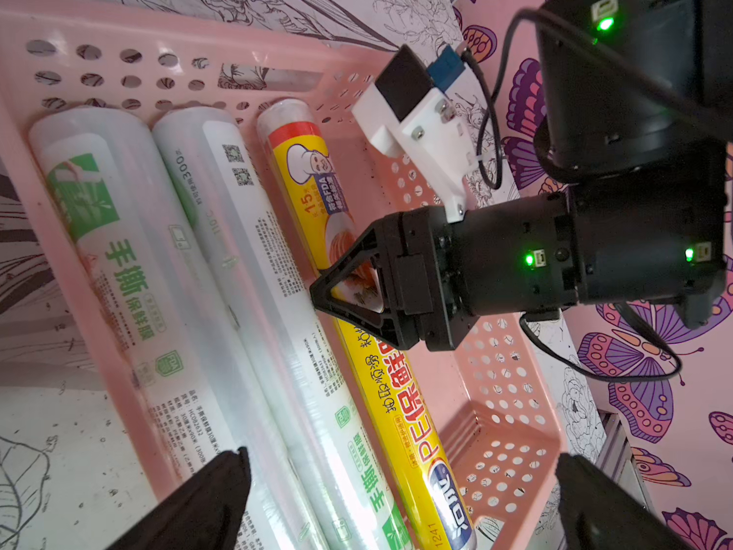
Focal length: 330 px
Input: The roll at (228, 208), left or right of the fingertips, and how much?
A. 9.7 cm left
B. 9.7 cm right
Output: A
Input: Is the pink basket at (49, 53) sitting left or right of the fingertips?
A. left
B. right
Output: A
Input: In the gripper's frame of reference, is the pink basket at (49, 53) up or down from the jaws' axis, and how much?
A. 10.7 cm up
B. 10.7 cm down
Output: A
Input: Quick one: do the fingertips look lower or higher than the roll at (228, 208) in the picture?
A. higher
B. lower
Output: B
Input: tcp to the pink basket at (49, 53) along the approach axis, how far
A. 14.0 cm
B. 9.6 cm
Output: B
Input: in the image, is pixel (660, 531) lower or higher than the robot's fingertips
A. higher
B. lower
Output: B
